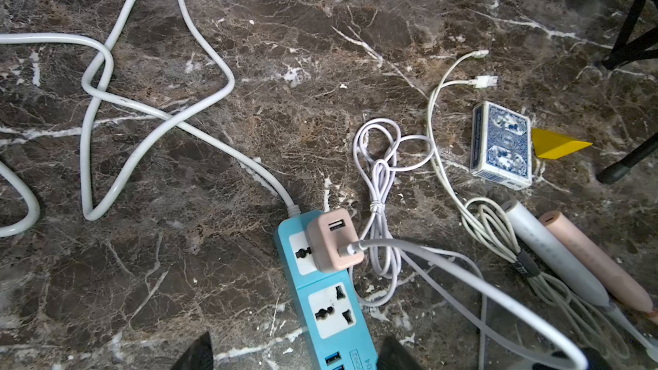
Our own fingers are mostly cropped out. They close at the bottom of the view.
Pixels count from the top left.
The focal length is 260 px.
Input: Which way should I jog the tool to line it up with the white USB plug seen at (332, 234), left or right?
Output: right
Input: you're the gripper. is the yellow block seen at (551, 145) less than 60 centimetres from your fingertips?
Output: yes
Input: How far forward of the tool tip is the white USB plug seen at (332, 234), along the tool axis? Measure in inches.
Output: Still 3.8 inches.
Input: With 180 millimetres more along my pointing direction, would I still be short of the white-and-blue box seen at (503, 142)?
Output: yes
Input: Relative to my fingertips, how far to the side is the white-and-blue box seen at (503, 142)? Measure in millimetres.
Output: 256 millimetres to the right to line up with the white-and-blue box seen at (503, 142).
